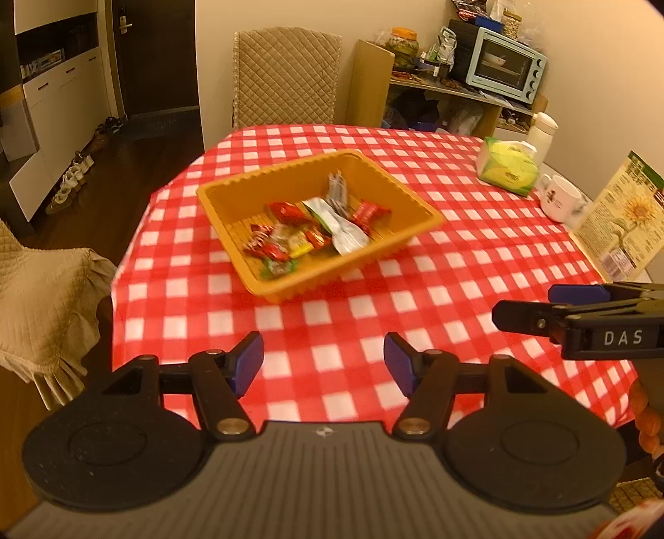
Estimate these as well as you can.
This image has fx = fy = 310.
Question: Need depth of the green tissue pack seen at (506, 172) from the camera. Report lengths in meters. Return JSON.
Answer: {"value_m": 0.583}

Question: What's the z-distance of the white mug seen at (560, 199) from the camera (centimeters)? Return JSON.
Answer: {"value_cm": 52.5}

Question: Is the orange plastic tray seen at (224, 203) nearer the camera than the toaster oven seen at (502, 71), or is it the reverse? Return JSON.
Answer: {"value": "orange plastic tray"}

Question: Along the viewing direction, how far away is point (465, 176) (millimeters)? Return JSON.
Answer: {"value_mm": 629}

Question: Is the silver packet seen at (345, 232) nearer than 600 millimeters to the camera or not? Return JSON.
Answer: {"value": true}

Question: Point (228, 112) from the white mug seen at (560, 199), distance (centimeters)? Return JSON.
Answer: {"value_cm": 139.8}

